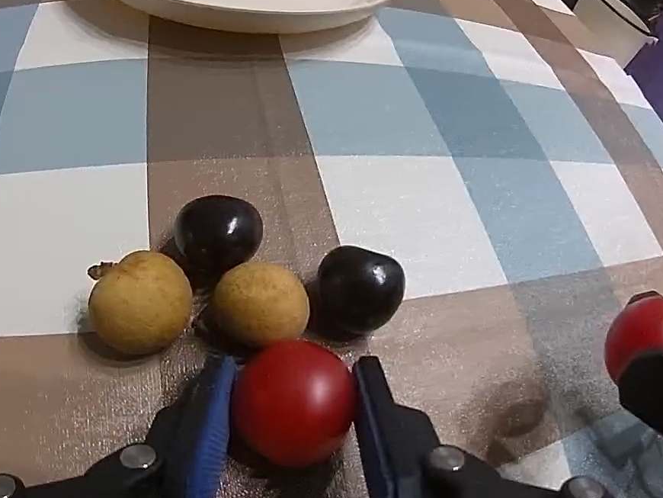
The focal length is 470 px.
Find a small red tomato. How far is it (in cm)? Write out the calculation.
Location: (295, 396)
Edges: (238, 376), (348, 428)
Apparent size = √((348 − 238)² + (428 − 376)²) = 122 px
Real size ≈ 3.0 cm
Depth = focal length × real size ÷ apparent size = 470 × 3.0 ÷ 122 = 11.6 cm
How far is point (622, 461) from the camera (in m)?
0.140
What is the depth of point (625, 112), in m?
0.284
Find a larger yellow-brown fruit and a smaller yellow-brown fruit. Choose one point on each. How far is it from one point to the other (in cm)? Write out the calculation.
Larger yellow-brown fruit: at (142, 297), depth ≈ 11.7 cm
Smaller yellow-brown fruit: at (261, 303), depth ≈ 12.5 cm
Offset across the image ≈ 3.0 cm
Depth offset = 12.5 − 11.7 = 0.8 cm
Distance = √(offset across the image² + depth offset²) = √(3.0² + 0.8²) = 3.1 cm
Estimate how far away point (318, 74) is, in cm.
21.7
